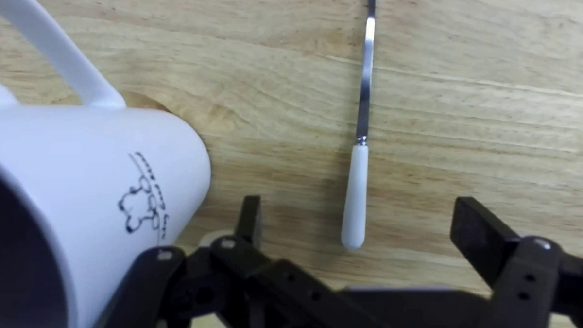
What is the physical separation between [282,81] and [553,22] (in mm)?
141

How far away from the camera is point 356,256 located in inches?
8.46

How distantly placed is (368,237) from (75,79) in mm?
170

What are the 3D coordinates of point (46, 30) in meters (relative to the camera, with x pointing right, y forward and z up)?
(-0.089, 0.130, 0.048)

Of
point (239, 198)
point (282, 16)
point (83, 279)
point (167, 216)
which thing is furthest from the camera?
point (239, 198)

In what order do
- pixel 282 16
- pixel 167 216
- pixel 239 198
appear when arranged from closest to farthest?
pixel 167 216 → pixel 282 16 → pixel 239 198

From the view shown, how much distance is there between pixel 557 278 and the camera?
0.09m

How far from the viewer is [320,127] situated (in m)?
0.20

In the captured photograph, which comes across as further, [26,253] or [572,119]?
[572,119]

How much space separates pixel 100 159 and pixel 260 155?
111mm

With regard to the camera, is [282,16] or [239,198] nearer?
[282,16]

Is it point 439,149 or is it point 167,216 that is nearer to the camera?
point 167,216

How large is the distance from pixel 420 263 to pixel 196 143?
148 millimetres

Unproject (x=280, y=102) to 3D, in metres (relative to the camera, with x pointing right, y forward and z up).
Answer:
(-0.006, 0.197, 0.034)

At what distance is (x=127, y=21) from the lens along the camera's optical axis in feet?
0.63

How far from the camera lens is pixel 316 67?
19.2 centimetres

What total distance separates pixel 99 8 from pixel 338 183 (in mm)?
160

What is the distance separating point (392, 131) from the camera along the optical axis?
0.647ft

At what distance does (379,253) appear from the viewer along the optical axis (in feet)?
0.70

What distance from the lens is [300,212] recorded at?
0.21m

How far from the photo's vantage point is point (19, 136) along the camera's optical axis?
7.9cm

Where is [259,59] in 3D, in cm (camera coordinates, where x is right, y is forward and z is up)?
(-1.7, 19.2, 5.6)

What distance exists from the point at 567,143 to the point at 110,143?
22.2cm
